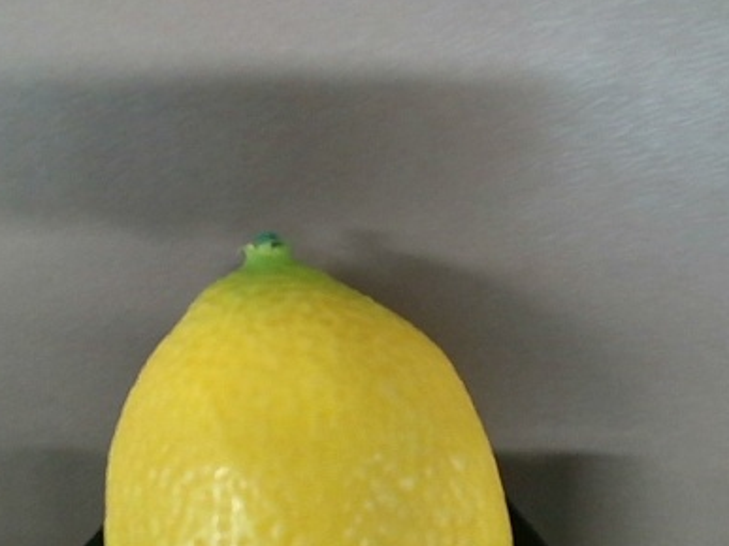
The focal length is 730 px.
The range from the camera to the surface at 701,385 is 0.148 meters.
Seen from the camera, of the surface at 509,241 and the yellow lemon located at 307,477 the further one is the surface at 509,241.
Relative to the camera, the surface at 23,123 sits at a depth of 0.148 meters.
